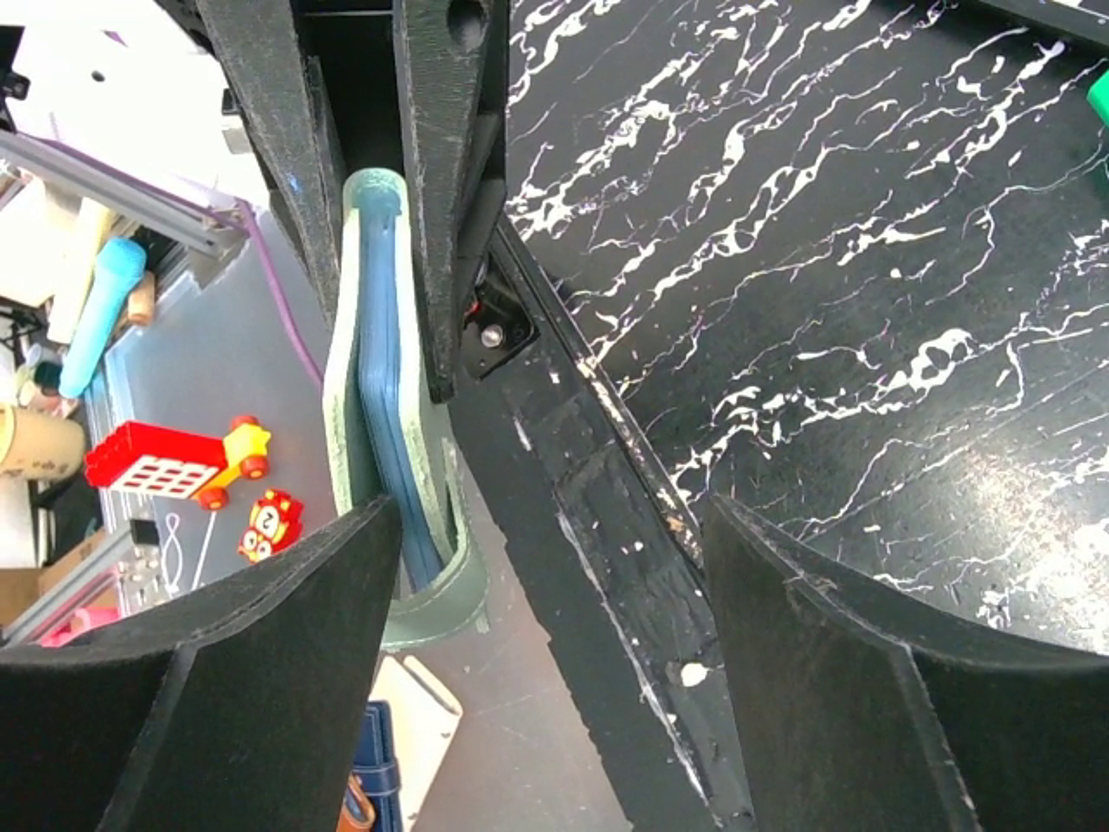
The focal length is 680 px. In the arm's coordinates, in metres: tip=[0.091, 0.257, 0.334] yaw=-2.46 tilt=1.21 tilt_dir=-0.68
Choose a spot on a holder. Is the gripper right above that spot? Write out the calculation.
Holder: pixel (369, 373)
Spot straight below the gripper: (799, 586)
Gap right in the picture ~ -0.012 m
Gap up in the picture ~ 0.020 m
Picture right, in the arm's axes = (cos(yaw), sin(yaw)) = (cos(-2.46), sin(-2.46)) = (-0.777, -0.630)
Picture up, in the arm's axes = (-sin(yaw), cos(yaw)) = (0.630, -0.777)
Move = gap right * picture right + gap up * picture up = -0.012 * (-0.777, -0.630) + 0.020 * (0.630, -0.777) = (0.022, -0.008) m
Target = tip + move = (0.091, 0.257) + (0.022, -0.008) = (0.113, 0.249) m
Distance to move = sqrt(0.022**2 + (-0.008)**2) = 0.023 m
Lined up (within 0.02 m)? 0.023 >= 0.02, so no
